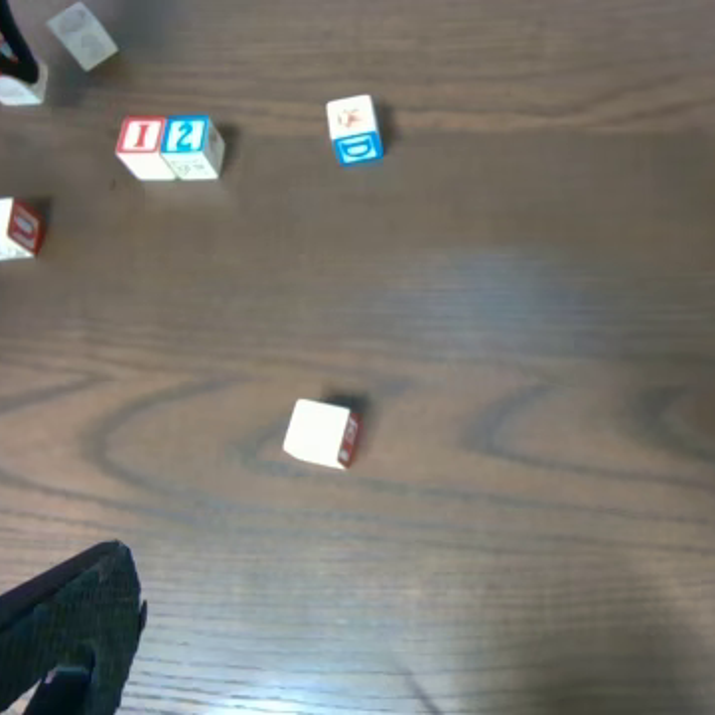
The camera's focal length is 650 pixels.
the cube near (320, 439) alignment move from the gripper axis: 6.7 centimeters left and 11.7 centimeters down.
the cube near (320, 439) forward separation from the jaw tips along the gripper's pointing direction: 22.9 centimeters.
